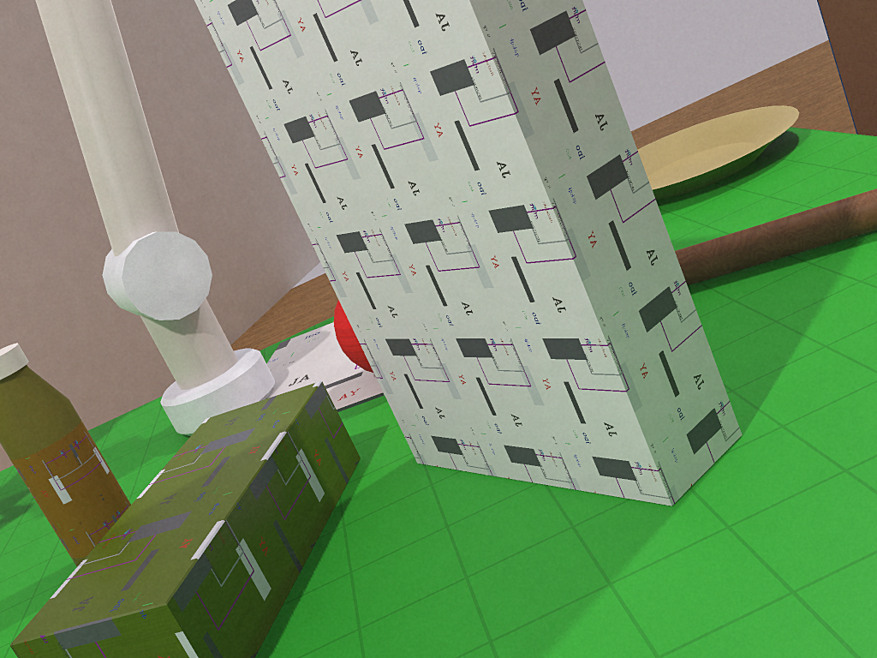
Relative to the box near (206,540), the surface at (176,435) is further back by fifteen inches.
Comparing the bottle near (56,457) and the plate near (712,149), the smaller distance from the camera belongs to the bottle.
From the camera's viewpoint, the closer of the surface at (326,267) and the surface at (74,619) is the surface at (74,619).
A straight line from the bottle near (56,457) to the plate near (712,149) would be twenty-six inches long.
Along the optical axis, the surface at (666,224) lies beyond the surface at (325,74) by fourteen inches.
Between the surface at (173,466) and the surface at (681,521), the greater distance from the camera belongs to the surface at (173,466).
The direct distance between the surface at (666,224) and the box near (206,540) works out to twenty inches.
